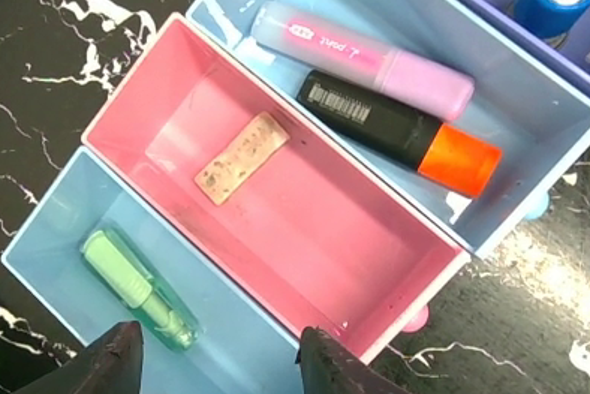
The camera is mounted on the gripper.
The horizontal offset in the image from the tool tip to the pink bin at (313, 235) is 4.8 centimeters right.
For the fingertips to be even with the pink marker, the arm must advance 19.6 centimeters.
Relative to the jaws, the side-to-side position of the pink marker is 5.1 centimeters right.
